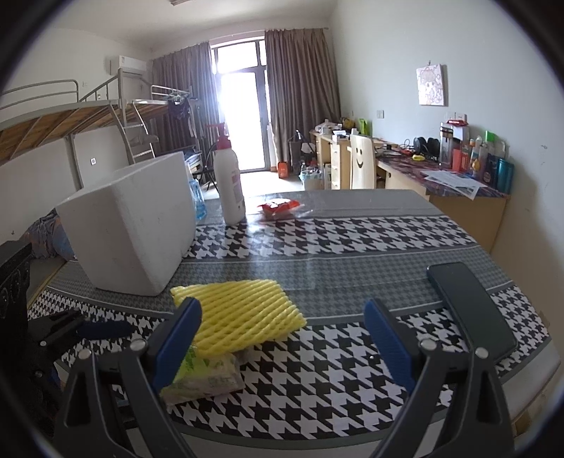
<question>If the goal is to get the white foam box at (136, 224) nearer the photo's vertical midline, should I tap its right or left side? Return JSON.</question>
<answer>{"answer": "left"}</answer>
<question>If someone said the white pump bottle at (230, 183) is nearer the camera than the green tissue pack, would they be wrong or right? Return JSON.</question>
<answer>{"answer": "wrong"}</answer>
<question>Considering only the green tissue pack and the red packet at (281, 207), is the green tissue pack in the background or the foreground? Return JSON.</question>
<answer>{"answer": "the foreground"}</answer>
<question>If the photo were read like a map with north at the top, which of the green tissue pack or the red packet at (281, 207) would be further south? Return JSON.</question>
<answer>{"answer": "the green tissue pack"}</answer>
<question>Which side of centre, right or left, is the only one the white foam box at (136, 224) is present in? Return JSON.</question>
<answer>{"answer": "left"}</answer>
